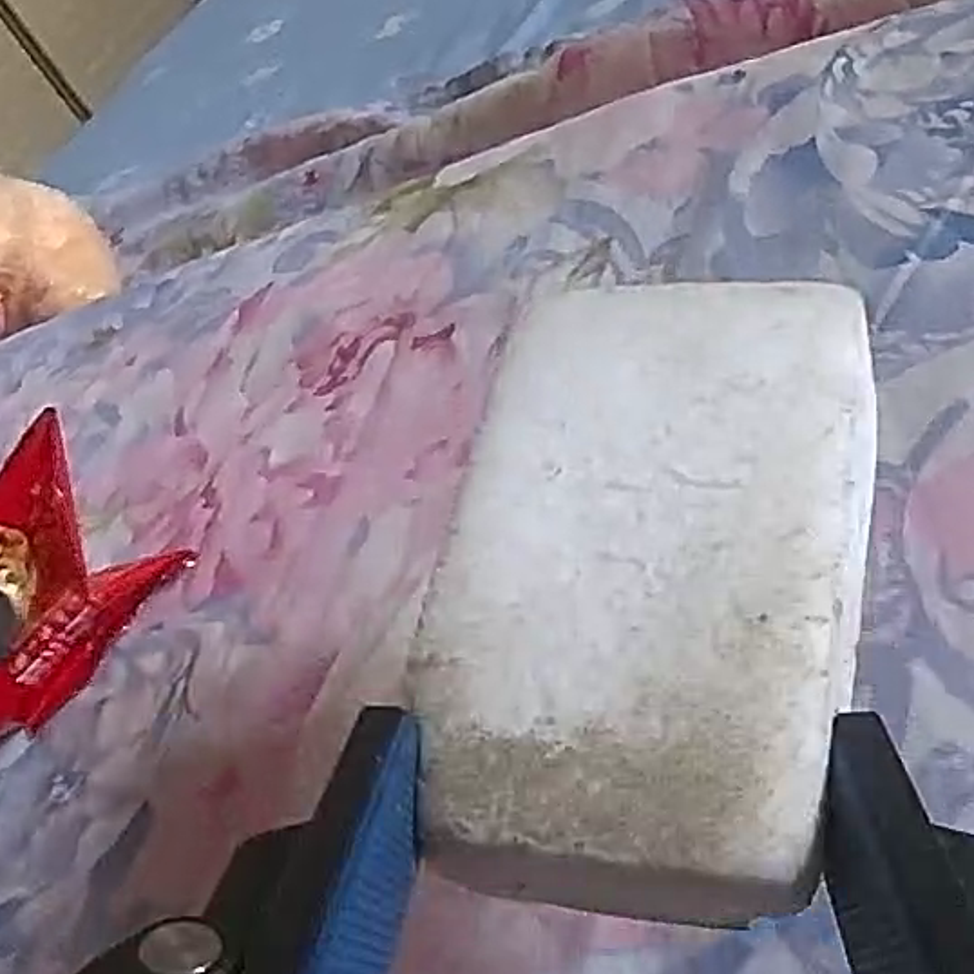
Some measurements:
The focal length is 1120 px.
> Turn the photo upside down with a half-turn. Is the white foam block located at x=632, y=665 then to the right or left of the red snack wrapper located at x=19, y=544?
left
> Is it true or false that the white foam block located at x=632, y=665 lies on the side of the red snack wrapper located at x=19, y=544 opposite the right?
false
